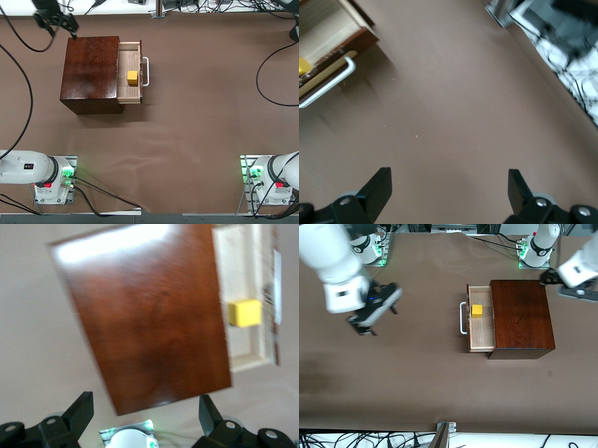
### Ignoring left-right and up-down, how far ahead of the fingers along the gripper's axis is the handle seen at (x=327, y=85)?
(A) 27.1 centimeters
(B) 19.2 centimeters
(A)

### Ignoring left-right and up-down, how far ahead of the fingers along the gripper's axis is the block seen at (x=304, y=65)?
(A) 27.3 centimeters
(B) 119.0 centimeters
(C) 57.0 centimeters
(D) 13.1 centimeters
(A)

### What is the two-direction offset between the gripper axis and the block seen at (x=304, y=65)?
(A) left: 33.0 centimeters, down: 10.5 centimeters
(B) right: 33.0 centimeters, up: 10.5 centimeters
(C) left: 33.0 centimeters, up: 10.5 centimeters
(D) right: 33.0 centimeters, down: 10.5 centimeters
(C)

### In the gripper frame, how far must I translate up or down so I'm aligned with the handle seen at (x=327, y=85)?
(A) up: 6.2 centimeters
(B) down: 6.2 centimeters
(A)

